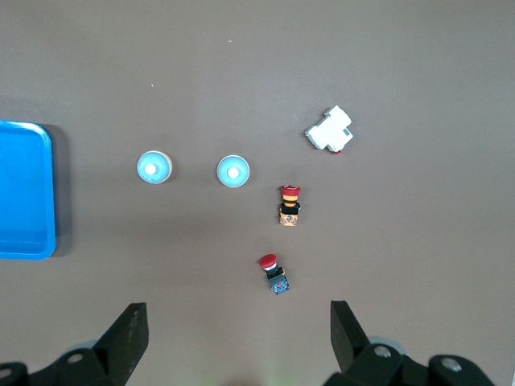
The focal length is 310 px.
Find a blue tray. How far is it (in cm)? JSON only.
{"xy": [27, 220], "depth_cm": 61.6}
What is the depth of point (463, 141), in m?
0.639
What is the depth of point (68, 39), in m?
0.562
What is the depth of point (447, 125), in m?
0.631
